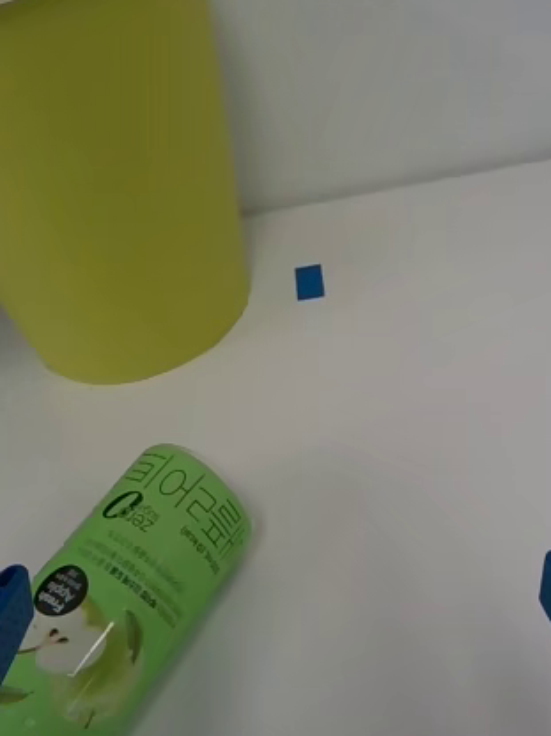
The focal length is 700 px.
What is the distance between the point at 15,671 and the point at 202,481, measured point to point? (in cm) Just the number. -> 10.0
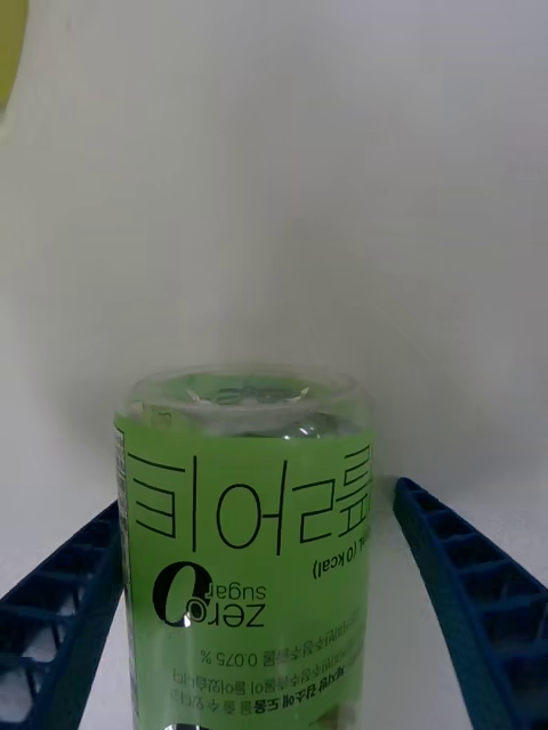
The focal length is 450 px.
What is the distance between the point at 183,301 and the point at 123,159, measured point to point? (in cm) Just the number. -> 4.9
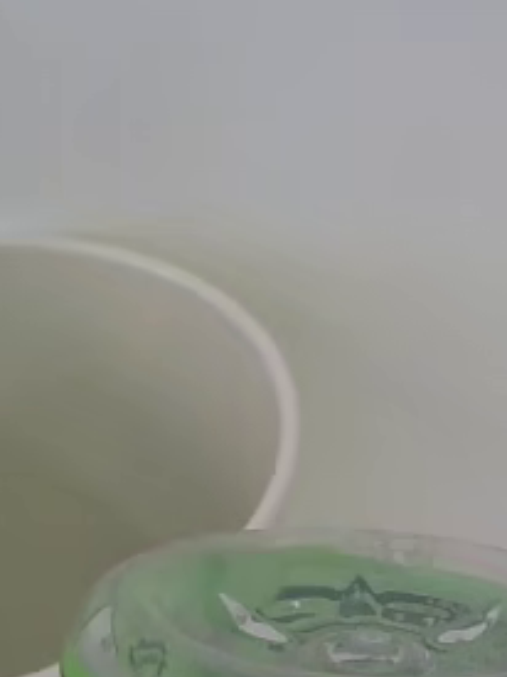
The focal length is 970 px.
What is the distance between the point at 65,75 and the point at 227,72, measured point to point? (in cm) Just the number. -> 5.1
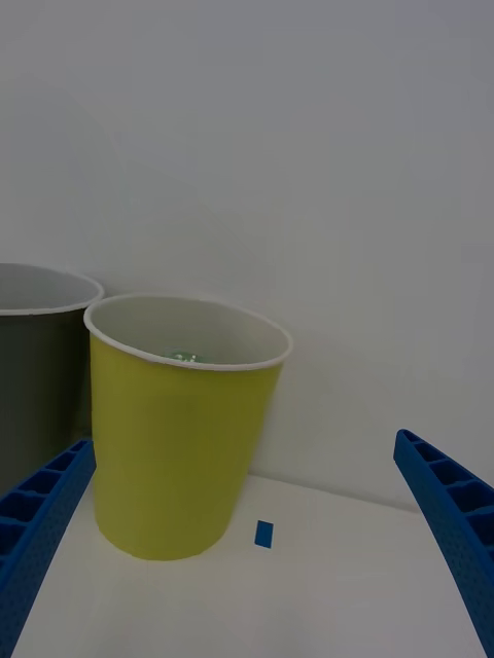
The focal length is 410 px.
What is the distance between the point at 245,335 and the point at 153,292, measured point to point? (in cm) Just the number. -> 12.8
